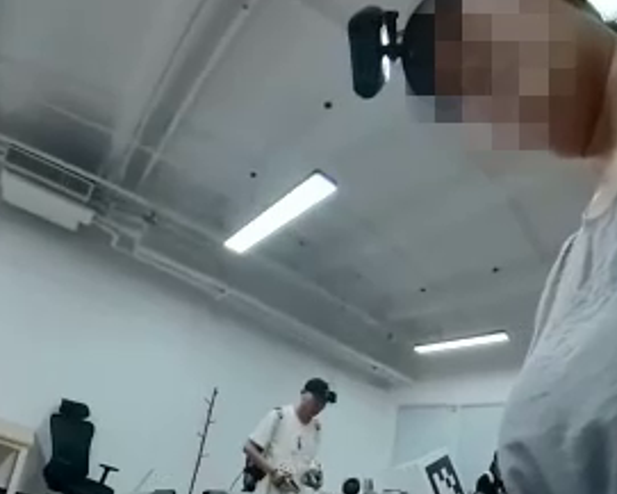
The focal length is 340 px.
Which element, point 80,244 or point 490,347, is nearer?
point 80,244

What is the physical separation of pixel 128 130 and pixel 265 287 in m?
2.66

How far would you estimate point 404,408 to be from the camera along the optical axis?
18.543 ft

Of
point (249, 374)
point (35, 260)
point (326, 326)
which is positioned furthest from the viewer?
point (326, 326)

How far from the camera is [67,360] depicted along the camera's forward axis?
107.33 inches

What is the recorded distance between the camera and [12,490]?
1393 millimetres

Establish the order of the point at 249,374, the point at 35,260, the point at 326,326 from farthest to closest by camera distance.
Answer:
the point at 326,326
the point at 249,374
the point at 35,260

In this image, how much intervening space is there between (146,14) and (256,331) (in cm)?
368.5

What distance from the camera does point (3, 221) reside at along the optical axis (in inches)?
107.87

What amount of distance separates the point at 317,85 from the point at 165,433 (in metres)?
3.66

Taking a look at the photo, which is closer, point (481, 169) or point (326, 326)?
point (481, 169)

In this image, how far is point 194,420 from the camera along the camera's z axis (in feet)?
11.22

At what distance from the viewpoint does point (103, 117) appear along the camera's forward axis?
268.2 centimetres

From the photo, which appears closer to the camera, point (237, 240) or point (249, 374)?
point (237, 240)

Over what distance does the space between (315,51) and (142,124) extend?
4.800 feet

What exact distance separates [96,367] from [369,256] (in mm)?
3541

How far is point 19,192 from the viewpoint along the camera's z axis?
100.87 inches

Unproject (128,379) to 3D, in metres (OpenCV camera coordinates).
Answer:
(-1.865, 1.381, 3.102)

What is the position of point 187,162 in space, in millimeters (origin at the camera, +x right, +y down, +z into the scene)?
(-1175, -895, 3393)

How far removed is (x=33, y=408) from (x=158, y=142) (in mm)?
2925

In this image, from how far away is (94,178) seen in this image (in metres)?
2.62

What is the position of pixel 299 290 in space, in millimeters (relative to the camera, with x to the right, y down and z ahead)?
(-120, 622, 5084)

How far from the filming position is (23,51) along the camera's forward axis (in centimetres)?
201.6
